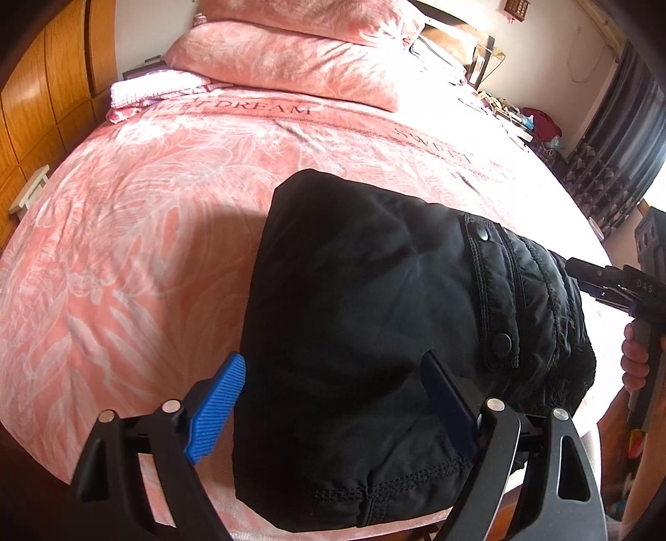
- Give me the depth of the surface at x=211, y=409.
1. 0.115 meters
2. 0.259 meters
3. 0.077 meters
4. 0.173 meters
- 3
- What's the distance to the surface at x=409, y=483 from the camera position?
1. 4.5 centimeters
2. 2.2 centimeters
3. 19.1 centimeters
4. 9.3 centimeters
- 4
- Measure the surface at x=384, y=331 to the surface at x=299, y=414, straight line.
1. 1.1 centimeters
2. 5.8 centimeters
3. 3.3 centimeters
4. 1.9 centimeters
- 2
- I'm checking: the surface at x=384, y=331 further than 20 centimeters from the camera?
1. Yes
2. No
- 2
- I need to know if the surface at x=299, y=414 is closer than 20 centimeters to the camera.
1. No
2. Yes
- 2
